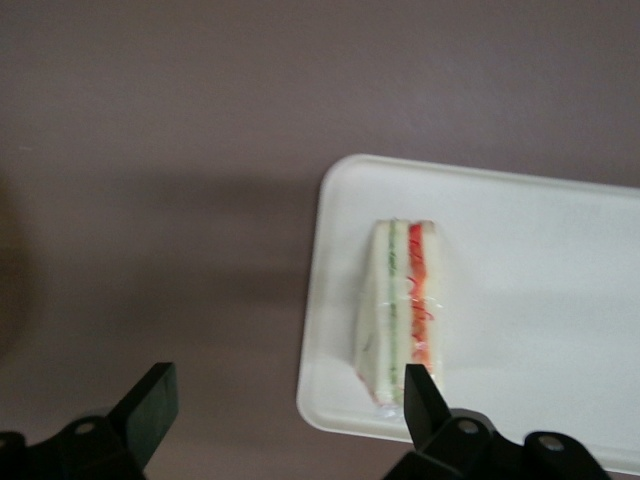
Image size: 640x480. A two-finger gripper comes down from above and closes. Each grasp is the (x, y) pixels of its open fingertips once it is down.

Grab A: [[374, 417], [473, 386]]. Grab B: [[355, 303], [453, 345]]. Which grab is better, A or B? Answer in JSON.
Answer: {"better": "B", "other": "slips"}

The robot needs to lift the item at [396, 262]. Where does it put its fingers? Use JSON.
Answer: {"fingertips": [[351, 339], [456, 314]]}

